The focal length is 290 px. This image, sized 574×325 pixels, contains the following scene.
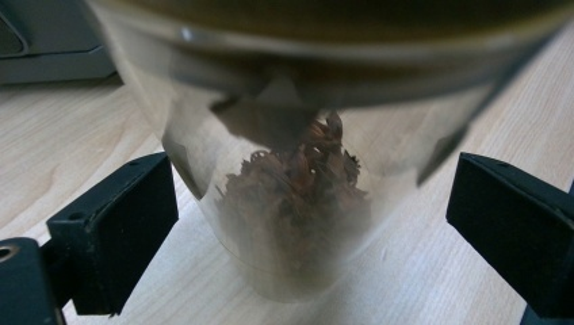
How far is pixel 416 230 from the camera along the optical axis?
169mm

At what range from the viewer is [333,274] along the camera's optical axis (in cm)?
15.5

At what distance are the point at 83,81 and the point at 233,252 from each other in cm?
18.6

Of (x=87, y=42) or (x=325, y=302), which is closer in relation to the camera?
(x=325, y=302)

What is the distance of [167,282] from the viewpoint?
0.499ft

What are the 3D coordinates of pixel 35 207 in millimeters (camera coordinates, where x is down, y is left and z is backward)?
(27, 148, -172)

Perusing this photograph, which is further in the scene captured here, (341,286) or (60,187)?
(60,187)

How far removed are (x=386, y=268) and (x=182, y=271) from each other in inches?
4.31

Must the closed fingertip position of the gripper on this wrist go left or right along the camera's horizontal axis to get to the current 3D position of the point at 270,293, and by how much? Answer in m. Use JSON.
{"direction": "left", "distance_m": 0.019}

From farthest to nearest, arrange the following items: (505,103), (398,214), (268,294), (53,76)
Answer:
(505,103) → (53,76) → (398,214) → (268,294)

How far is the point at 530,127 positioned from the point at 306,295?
0.200 m

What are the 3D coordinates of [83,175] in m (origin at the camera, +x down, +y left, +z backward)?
(0.009, 0.128, -0.184)

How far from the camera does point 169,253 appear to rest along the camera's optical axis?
15.9cm

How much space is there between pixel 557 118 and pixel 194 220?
0.873ft

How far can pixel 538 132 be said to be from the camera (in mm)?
208

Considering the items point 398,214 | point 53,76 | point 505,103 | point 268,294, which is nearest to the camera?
point 268,294

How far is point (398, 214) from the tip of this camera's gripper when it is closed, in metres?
0.087

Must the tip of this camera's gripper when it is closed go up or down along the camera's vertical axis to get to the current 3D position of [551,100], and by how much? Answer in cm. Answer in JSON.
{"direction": "up", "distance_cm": 5.4}

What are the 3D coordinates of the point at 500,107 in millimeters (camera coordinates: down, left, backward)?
(-41, -162, -219)

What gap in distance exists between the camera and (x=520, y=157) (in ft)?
0.644

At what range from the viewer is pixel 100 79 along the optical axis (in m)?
0.228

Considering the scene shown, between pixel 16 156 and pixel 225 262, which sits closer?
pixel 225 262

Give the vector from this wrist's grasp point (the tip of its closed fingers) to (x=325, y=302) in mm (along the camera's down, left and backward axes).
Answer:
(65, -10, -36)

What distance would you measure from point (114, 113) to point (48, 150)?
4.7 centimetres

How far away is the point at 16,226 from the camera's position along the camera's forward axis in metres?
0.166

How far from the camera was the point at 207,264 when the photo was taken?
0.516 ft

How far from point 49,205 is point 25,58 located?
0.316 ft
